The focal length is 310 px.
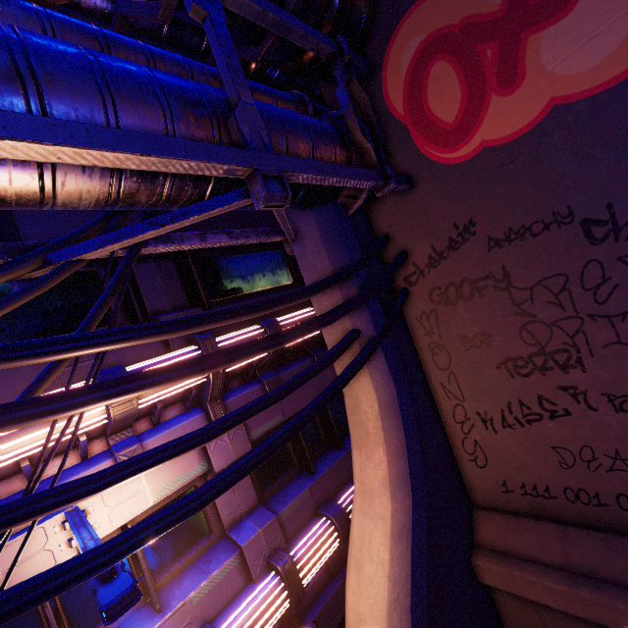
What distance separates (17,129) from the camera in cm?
187

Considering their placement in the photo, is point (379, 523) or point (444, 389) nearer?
point (379, 523)

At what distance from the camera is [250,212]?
839cm

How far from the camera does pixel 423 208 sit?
18.4 feet

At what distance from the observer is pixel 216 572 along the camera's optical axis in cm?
577

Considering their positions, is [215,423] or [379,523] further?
[379,523]

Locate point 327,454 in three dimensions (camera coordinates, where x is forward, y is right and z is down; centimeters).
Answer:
(860, 36, 386)

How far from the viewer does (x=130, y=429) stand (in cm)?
573

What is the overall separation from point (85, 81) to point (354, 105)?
4.88 m

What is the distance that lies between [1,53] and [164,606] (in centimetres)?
742

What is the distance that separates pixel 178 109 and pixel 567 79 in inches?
188

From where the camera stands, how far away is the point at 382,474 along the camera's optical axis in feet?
16.3

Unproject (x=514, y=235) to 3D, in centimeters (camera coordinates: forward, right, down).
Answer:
(479, 306, -120)

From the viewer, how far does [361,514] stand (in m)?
5.07

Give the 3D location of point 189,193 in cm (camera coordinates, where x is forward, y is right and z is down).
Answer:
(344, -136, -132)

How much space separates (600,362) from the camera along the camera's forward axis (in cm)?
446

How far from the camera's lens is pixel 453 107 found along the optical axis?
492 centimetres

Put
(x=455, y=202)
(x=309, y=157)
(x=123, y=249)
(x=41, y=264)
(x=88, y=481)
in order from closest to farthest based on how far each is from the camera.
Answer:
(x=88, y=481) < (x=41, y=264) < (x=123, y=249) < (x=309, y=157) < (x=455, y=202)

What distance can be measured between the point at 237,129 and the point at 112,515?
590cm

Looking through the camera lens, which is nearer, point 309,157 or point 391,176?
point 309,157

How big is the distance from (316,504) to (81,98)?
326 inches

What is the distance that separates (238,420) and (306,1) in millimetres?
5791

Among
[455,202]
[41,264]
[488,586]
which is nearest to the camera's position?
[41,264]
